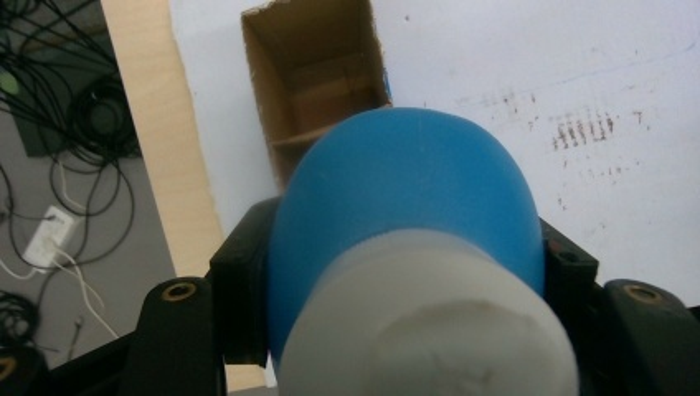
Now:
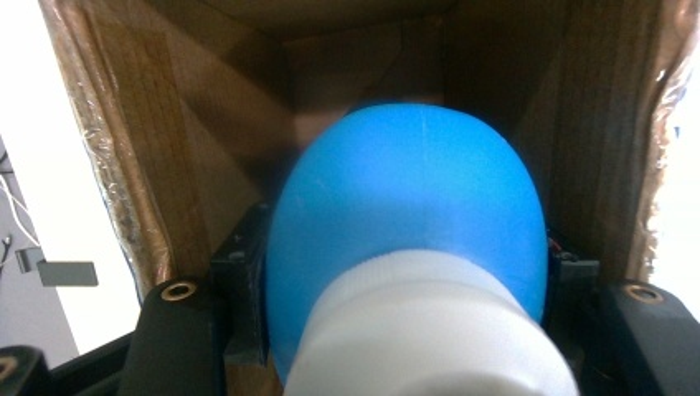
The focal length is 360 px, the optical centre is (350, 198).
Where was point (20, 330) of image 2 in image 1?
hidden
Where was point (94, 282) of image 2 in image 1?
hidden
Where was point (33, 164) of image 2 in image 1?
[176, 227]
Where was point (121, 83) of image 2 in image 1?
[281, 174]
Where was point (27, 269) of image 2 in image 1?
hidden
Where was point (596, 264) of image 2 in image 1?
on the gripper
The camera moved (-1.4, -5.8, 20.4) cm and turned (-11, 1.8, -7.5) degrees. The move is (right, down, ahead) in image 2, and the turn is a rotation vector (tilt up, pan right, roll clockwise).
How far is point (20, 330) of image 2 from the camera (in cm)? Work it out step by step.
Same point in image 1: hidden, so can't triangulate
Depth by eye ≈ 30.6 cm
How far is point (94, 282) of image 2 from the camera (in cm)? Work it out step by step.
Same point in image 1: hidden, so can't triangulate
Depth by eye ≈ 28.1 cm
